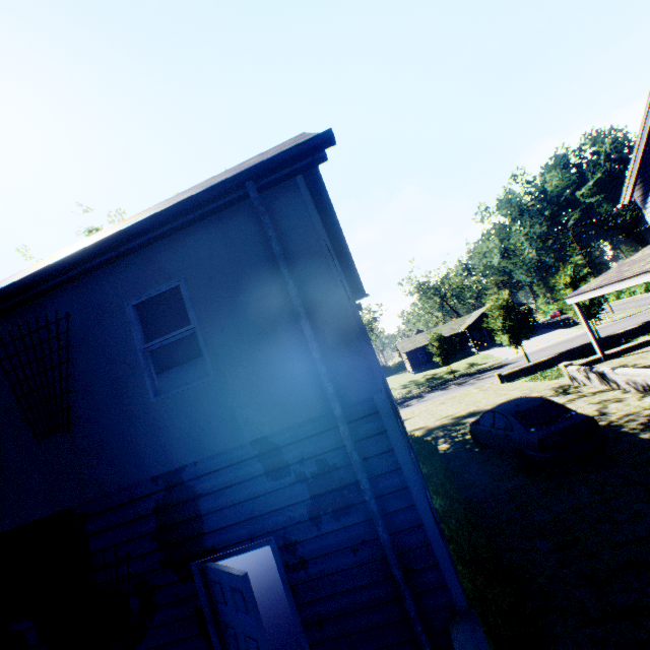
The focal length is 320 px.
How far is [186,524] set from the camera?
445 cm

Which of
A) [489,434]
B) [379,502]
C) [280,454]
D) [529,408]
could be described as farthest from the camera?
[489,434]

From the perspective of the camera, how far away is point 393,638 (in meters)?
3.87

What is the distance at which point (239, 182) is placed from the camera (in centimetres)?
438

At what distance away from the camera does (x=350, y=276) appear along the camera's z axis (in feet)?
46.1

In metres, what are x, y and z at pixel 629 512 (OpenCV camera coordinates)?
(5.84, 3.60, 6.24)

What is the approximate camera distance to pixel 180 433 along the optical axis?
4.59 m

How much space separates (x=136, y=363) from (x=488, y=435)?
10.6m

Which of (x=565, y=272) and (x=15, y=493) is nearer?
(x=15, y=493)

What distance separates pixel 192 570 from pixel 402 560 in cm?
278

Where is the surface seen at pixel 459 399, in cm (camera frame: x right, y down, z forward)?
(1089, 604, 2630)

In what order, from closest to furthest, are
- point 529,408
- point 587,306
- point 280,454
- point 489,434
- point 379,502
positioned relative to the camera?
point 379,502
point 280,454
point 529,408
point 489,434
point 587,306

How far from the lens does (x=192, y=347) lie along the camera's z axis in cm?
1509

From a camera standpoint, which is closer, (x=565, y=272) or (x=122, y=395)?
(x=122, y=395)

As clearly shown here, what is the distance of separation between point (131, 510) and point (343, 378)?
3.57 meters

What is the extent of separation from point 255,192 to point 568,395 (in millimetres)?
16064

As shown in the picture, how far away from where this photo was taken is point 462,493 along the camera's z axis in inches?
352

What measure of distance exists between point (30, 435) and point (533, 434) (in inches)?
422

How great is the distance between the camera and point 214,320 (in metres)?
4.68

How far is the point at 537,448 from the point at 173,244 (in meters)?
9.59

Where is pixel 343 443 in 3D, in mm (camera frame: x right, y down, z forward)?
(242, 1526, 4191)

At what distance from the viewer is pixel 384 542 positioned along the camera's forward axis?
387 centimetres

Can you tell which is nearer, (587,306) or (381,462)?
(381,462)
